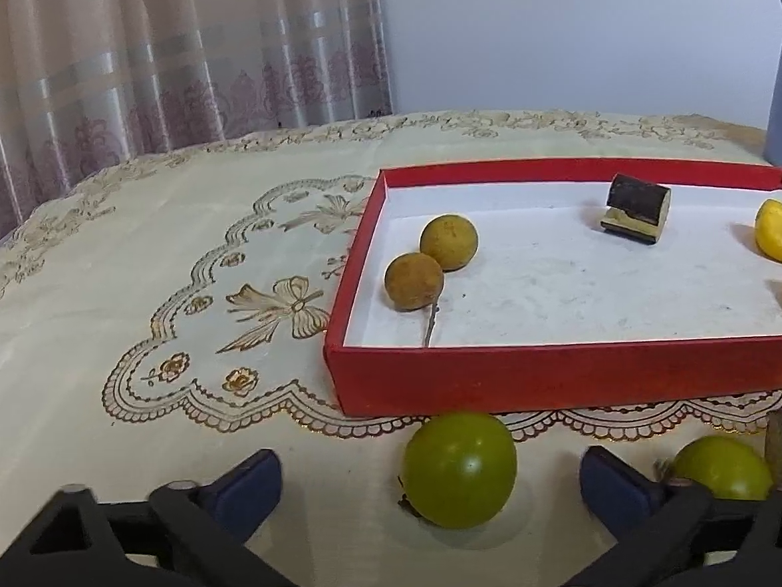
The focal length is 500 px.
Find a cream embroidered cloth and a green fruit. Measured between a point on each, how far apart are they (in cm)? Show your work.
Cream embroidered cloth: pixel (138, 339), depth ~ 24.1 cm
Green fruit: pixel (460, 462), depth ~ 13.5 cm
Difference in the image plane ~ 17.3 cm
Depth difference = 24.1 - 13.5 = 10.6 cm
Total distance = sqrt(difference in the image plane**2 + depth difference**2) = sqrt(17.3**2 + 10.6**2) = 20.3 cm
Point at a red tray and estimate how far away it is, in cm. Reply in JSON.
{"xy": [689, 315], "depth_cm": 21.9}
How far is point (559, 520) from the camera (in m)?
0.145
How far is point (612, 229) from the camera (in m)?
0.281
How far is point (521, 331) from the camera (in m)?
0.217
